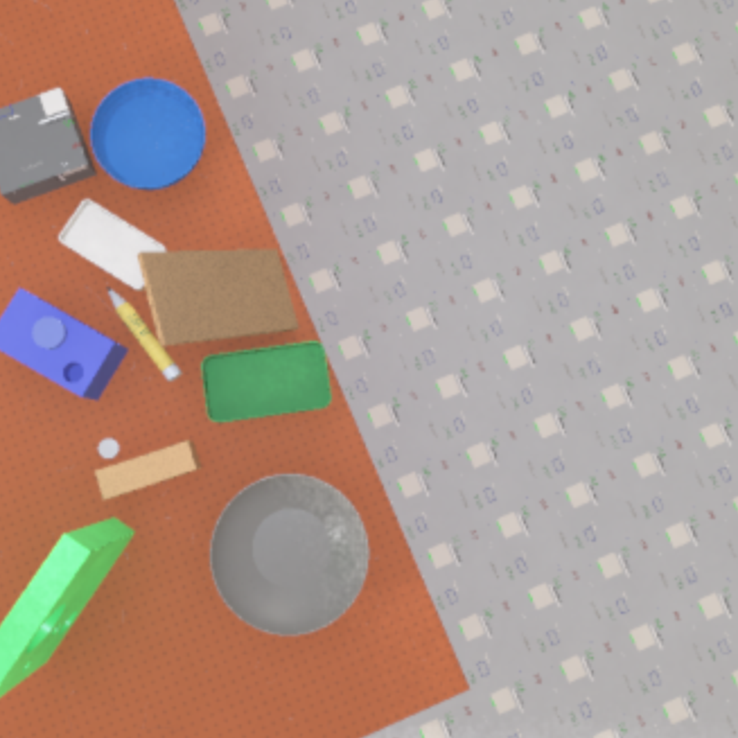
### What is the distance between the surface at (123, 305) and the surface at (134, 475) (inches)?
approx. 7.7 inches

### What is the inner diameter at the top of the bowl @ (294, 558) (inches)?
approx. 6.6 inches

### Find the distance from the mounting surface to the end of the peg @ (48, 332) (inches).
approx. 0.4 inches

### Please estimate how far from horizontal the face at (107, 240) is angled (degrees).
approx. 0°

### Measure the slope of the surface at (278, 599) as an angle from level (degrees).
approx. 35°

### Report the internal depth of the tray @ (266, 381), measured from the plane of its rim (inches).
approx. 0.8 inches

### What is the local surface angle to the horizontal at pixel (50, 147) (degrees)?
approx. 0°

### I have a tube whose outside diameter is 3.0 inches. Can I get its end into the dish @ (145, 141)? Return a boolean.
true

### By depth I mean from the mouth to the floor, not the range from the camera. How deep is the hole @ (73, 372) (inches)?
approx. 0.7 inches

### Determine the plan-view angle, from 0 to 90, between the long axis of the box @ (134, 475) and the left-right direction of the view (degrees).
approx. 19°

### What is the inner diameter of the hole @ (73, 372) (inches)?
approx. 0.9 inches

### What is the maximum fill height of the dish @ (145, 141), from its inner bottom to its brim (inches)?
approx. 0.9 inches

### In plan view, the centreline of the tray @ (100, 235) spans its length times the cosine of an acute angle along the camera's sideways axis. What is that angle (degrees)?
approx. 32°

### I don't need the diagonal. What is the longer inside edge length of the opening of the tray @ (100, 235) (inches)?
approx. 4.4 inches

